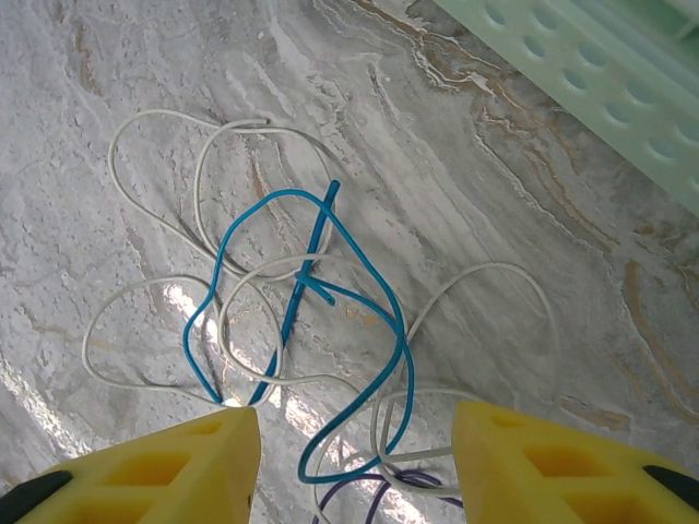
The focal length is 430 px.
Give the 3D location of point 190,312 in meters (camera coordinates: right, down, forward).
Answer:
(-0.062, 0.019, 0.165)

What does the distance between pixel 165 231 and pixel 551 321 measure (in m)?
0.145

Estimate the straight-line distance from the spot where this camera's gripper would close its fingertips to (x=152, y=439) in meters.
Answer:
0.041

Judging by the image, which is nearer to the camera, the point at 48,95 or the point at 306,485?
the point at 306,485

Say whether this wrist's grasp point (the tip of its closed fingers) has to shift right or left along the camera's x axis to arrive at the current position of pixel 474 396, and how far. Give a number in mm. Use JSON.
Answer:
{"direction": "right", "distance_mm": 40}

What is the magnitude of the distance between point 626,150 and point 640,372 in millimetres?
69

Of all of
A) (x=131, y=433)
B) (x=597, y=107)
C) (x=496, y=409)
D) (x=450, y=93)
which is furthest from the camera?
(x=131, y=433)

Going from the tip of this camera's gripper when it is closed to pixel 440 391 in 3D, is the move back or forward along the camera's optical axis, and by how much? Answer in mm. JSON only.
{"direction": "forward", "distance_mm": 50}

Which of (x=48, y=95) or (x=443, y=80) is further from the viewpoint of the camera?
(x=48, y=95)

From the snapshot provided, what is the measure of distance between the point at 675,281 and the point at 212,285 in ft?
0.512

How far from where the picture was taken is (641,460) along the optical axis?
0.064 m

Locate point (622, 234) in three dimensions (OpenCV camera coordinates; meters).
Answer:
(0.087, -0.009, 0.135)

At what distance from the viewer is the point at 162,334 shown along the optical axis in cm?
16.7

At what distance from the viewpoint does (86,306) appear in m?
0.175

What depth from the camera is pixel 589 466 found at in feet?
0.222

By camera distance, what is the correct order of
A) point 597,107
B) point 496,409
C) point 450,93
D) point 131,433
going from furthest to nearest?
point 131,433 → point 450,93 → point 597,107 → point 496,409

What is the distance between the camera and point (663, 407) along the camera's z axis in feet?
0.431

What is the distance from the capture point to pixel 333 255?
153 mm

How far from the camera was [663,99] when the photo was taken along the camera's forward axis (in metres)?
0.092

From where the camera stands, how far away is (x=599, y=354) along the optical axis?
0.445 ft

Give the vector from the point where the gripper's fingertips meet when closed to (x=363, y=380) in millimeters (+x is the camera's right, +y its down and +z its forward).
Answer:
(3, 6, 57)

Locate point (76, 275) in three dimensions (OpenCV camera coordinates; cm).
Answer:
(-11.4, 0.5, 17.6)

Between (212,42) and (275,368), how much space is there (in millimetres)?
129

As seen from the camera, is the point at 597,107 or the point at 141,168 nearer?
the point at 597,107

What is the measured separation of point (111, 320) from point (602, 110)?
7.38 inches

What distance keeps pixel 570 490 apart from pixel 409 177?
0.110 m

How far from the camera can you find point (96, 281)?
0.174m
